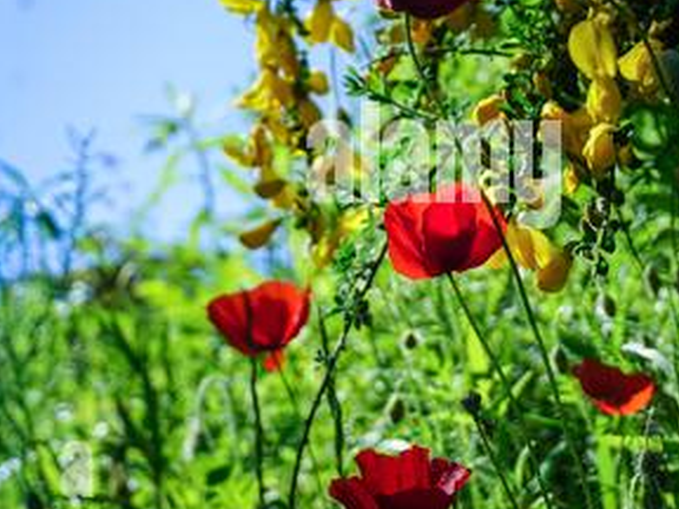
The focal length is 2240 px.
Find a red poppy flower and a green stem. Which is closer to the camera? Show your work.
Red poppy flower: at (399, 488), depth ~ 99.3 cm
Green stem: at (503, 382), depth ~ 110.8 cm
Comparison: 99.3 < 110.8
Closer to the camera: red poppy flower
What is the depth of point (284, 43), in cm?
126.4
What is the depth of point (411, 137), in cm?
111.2
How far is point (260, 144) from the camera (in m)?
1.272
